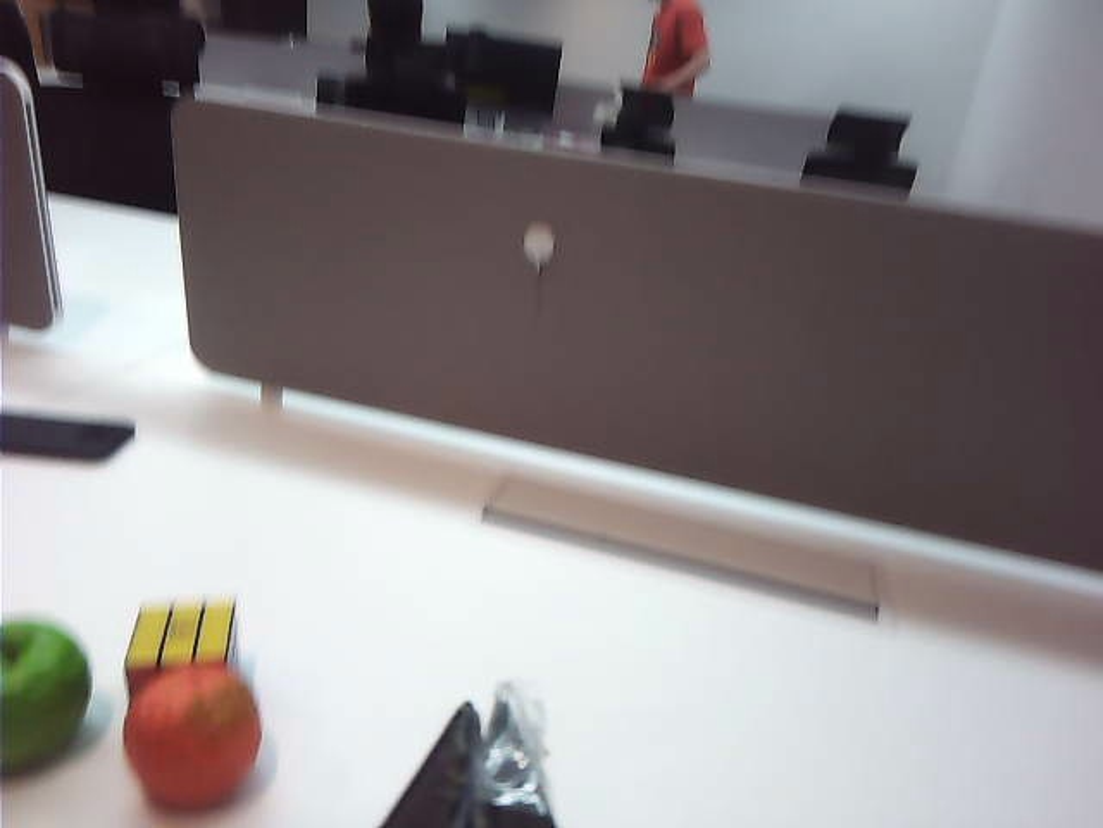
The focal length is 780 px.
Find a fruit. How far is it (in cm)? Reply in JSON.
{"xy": [43, 680], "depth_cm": 43.9}
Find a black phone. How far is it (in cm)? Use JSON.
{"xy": [24, 435], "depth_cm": 76.4}
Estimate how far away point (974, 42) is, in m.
3.075
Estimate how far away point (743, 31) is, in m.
3.250
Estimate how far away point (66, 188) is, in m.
1.777
